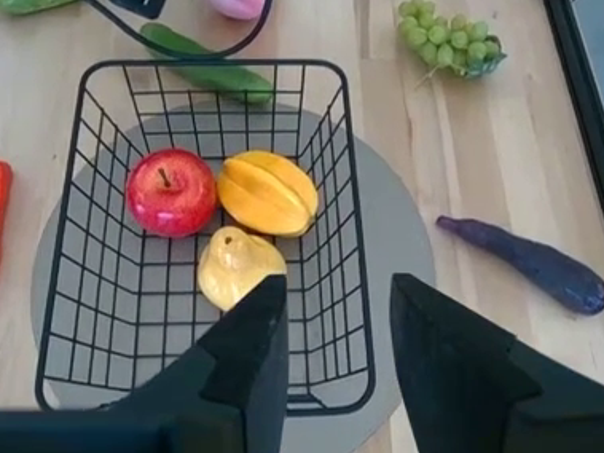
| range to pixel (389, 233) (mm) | 518 |
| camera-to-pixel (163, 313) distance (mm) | 475 |
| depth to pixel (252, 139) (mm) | 549 |
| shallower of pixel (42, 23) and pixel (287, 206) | pixel (287, 206) |
